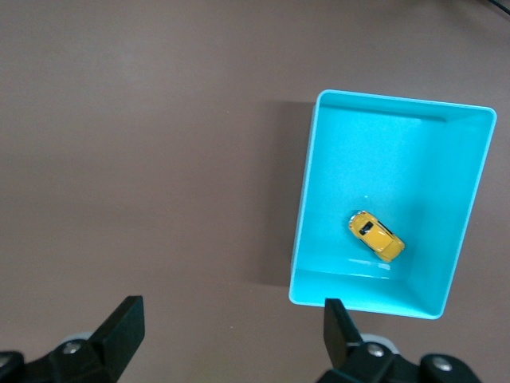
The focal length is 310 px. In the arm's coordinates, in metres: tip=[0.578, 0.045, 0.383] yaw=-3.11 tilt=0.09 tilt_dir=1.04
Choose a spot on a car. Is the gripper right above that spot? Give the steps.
Car: pixel (375, 237)
Where the gripper would land: (259, 184)
Offset right in the picture ≈ 0.196 m
Offset up in the picture ≈ -0.088 m
Picture right, in the arm's axes = (cos(yaw), sin(yaw)) = (cos(-3.11), sin(-3.11)) = (-1.000, -0.032)
Picture up, in the arm's axes = (-sin(yaw), cos(yaw)) = (0.032, -1.000)
Move = offset right × picture right + offset up × picture up = 0.196 × (-1.000, -0.032) + (-0.088) × (0.032, -1.000) = (-0.199, 0.082) m
Target = tip + move = (0.578, 0.045) + (-0.199, 0.082) = (0.379, 0.127) m
Distance to move = √((-0.199)² + 0.082²) = 0.215 m
Lined up (within 0.02 m)? 0.215 ≥ 0.02, so no
